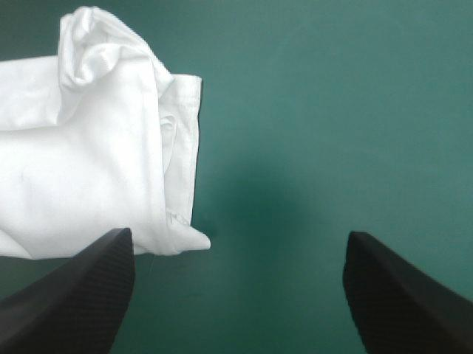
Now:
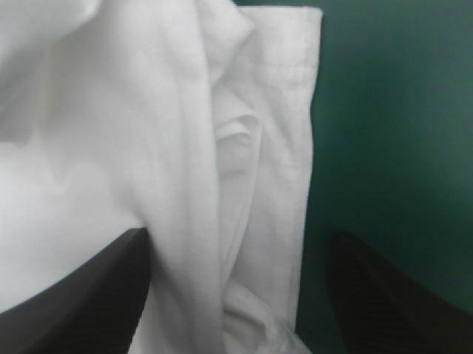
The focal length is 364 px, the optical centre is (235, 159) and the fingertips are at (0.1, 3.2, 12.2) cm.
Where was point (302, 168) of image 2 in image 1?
[194, 142]
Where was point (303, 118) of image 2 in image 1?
[194, 119]
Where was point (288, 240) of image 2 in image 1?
[187, 178]
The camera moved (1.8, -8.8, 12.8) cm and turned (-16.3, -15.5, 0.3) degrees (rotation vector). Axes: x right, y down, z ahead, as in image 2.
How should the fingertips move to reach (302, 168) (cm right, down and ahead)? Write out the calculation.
In image 1: (194, 142)
Lens distortion: small
Without the rotation = (194, 142) rotated by (16.3, 15.5, -0.3) degrees = (294, 33)
Disparity in y = 33 - 168 = -135 px
Pixels from centre = 33 - 159 = -126 px
Depth = (focal length · move down - pixels from centre · move ahead) / disparity = (364 · (-8.8) - (-126) · 12.8) / (-135) = (-3203.2 - (-1612.8)) / (-135) = -1590.4 / (-135) = 11.8 cm
Right of the camera = (x - centre x) · depth / focal length = (302 - 235) · 11.8 / 364 = 2.2 cm
Down from the camera = (y - centre y) · depth / focal length = (168 - 159) · 11.8 / 364 = 0.3 cm
Offset = (right, down, depth) - fingertips = (2.2, 0.3, 11.8) - (0.1, 3.2, 12.2) = (2.1, -2.9, -0.4) cm
Between the fingers? no
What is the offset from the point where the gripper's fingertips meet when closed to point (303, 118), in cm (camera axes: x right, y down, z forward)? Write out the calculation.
In image 1: (194, 119)
Lens distortion: small
Without the rotation = (194, 119) rotated by (16.3, 15.5, -0.3) degrees = (294, 6)
Disparity in y = 6 - 118 = -112 px
Pixels from centre = 6 - 159 = -153 px
Depth = (focal length · move down - pixels from centre · move ahead) / disparity = (364 · (-8.8) - (-153) · 12.8) / (-112) = (-3203.2 - (-1958.4)) / (-112) = -1244.8 / (-112) = 11.1 cm
Right of the camera = (x - centre x) · depth / focal length = (303 - 235) · 11.1 / 364 = 2.1 cm
Down from the camera = (y - centre y) · depth / focal length = (118 - 159) · 11.1 / 364 = -1.3 cm
Offset = (right, down, depth) - fingertips = (2.1, -1.3, 11.1) - (0.1, 3.2, 12.2) = (2.0, -4.5, -1.1) cm
Between the fingers? no
